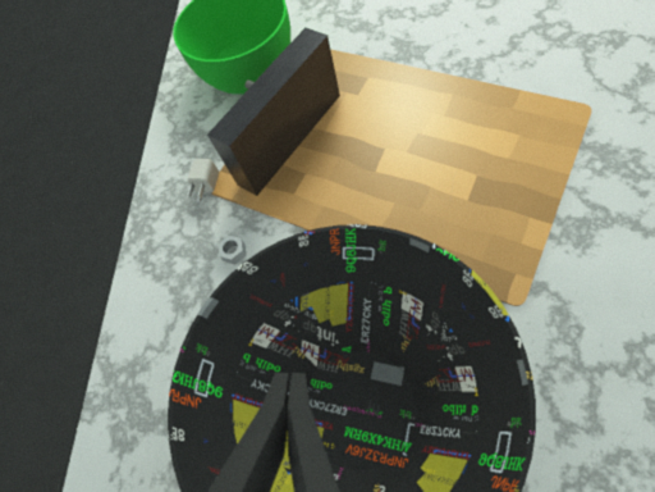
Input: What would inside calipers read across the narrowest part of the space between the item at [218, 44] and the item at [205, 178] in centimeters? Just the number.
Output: 11
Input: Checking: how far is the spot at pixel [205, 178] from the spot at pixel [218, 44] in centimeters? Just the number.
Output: 24
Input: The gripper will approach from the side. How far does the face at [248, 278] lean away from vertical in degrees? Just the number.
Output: 24
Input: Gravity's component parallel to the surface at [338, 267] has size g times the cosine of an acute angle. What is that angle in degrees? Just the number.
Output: 34
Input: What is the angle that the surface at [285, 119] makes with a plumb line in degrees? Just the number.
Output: 0
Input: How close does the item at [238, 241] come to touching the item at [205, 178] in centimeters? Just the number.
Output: 6
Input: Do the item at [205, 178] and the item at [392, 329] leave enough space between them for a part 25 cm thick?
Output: No.
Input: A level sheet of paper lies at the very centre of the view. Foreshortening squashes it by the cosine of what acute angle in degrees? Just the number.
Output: 29
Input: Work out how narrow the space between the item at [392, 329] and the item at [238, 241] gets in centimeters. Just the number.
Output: 10
